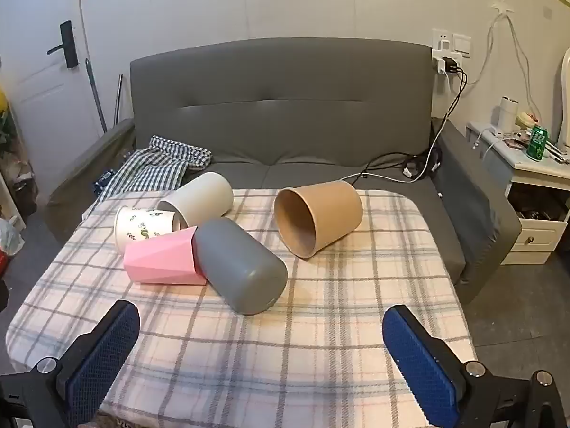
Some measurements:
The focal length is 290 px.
Prompt: For someone facing the lens head-on, which arm, left or right, could reach the white cup at (134, 225) without crossing their body?
Response: right

Prompt: To move the white cup at (134, 225) away from the middle of the image, do I slide it right or left?
Response: left

